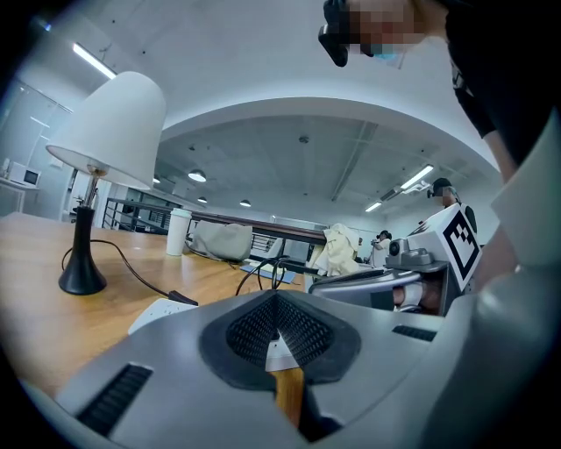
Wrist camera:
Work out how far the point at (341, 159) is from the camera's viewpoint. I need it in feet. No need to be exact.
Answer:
~10 feet.
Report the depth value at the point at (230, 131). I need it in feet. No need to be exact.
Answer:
~9 feet.
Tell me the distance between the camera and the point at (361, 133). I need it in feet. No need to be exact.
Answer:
~7 feet.
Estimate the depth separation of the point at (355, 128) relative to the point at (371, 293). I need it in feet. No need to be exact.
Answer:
~6 feet.
